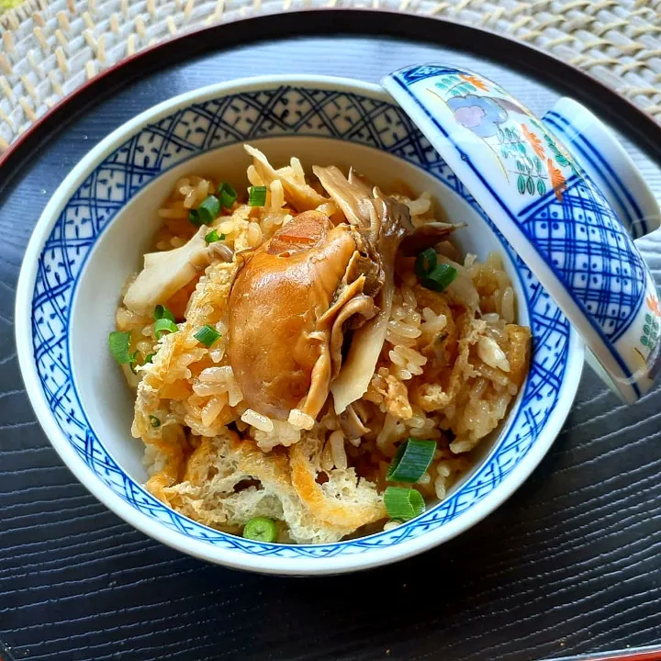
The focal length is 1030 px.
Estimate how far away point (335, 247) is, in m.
0.212
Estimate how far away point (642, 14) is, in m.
0.304
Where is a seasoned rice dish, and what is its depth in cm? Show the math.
Pixel: (314, 354)
Edge pixels: (108, 340), (527, 365)
Size in pixels = sqrt((527 - 108)**2 + (365 - 340)**2) = 420 px
True size ~ 9.0 cm
Depth = focal length * true size / size in pixels = 1030 * 9.0 / 420 = 22.1 cm
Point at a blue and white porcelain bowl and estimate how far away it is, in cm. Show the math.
Pixel: (121, 237)
Edge pixels: (34, 232), (571, 402)
Size in pixels = sqrt((571 - 34)**2 + (402 - 232)**2) = 563 px
True size ~ 12.6 cm
Depth = focal length * true size / size in pixels = 1030 * 12.6 / 563 = 23.1 cm
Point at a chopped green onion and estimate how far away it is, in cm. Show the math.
Pixel: (411, 461)
Edge pixels: (388, 481), (434, 441)
Size in pixels = sqrt((434 - 388)**2 + (481 - 441)**2) = 61 px
True size ~ 1.3 cm
Depth = focal length * true size / size in pixels = 1030 * 1.3 / 61 = 22.0 cm
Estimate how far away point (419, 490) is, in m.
0.223
